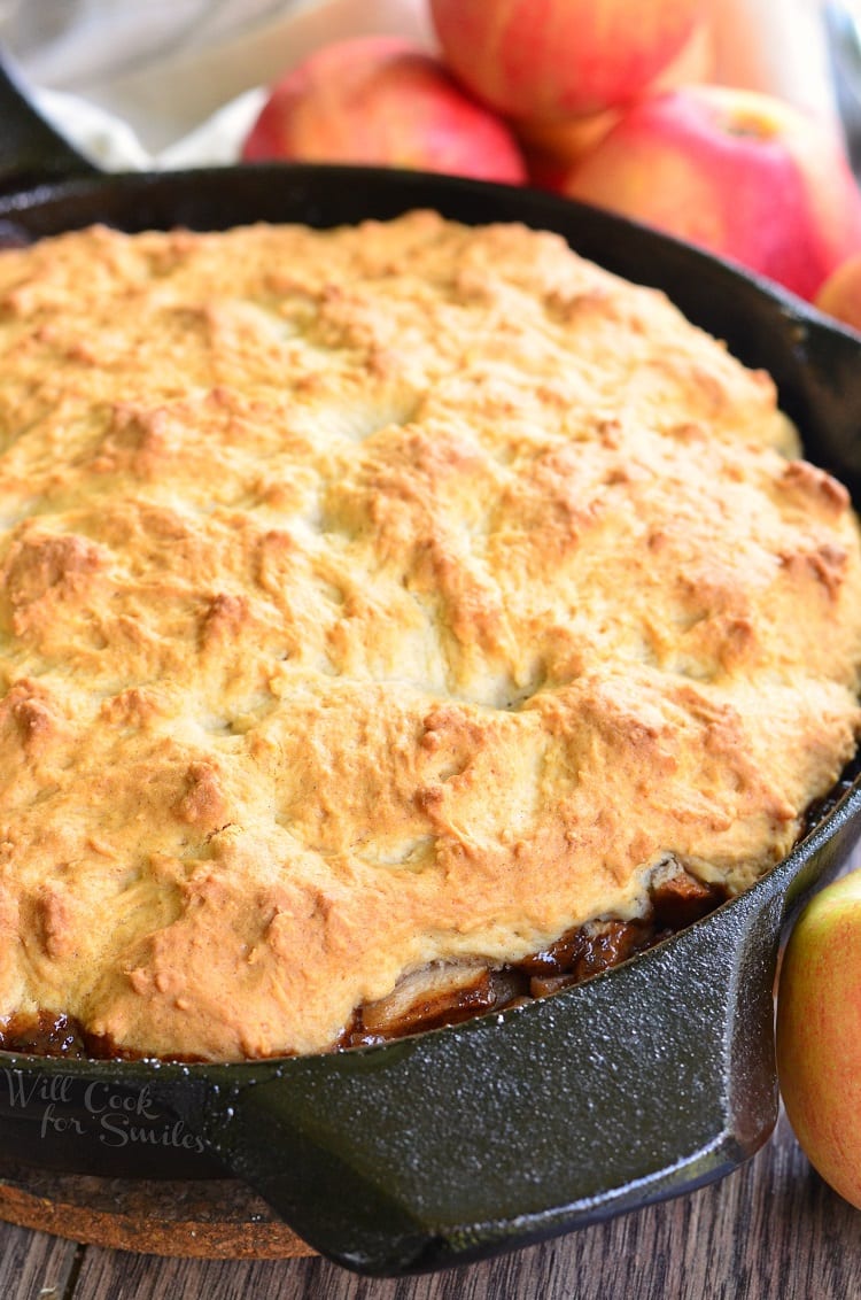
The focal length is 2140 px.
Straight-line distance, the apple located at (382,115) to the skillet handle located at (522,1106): 369 mm.
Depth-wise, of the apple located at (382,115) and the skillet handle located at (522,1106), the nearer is the skillet handle.
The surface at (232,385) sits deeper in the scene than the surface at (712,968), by 119 mm.
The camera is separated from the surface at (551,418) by 527 mm.
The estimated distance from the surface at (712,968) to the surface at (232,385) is 204 mm.
